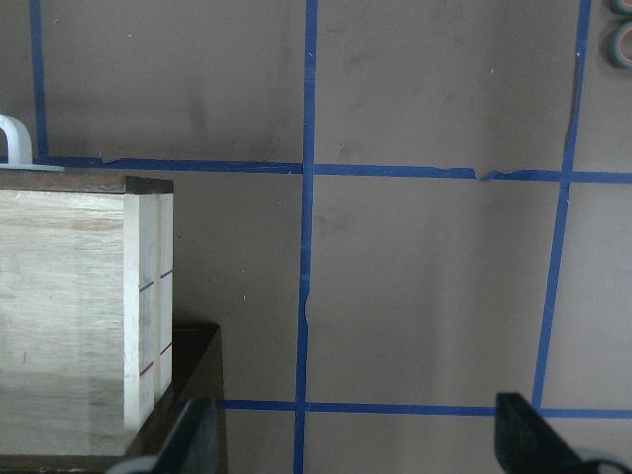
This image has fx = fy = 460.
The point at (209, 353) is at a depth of 41.0 centimeters.
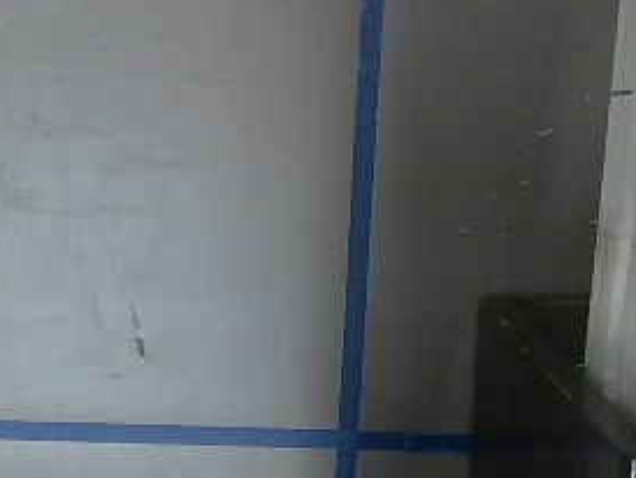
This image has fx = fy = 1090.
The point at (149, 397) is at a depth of 51.9 centimeters.
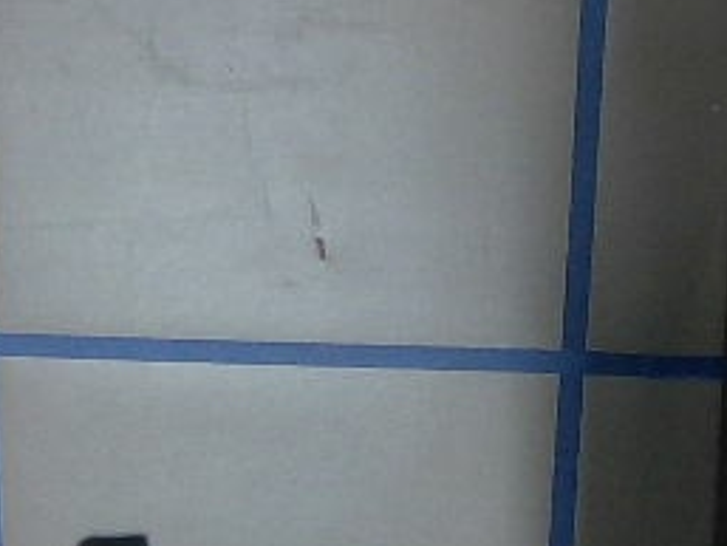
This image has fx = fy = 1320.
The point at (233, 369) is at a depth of 54.2 centimeters.
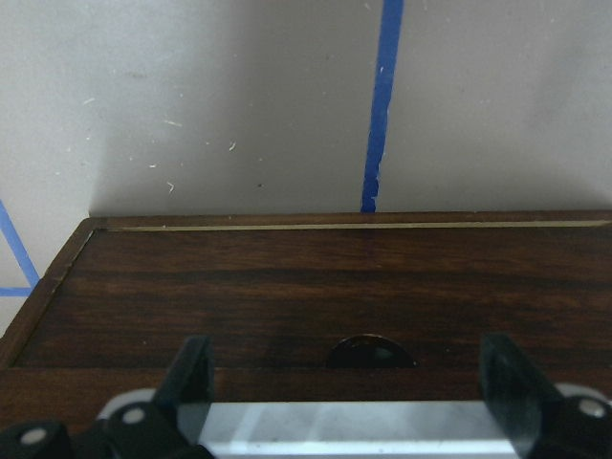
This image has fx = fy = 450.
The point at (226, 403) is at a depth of 17.4 centimeters.
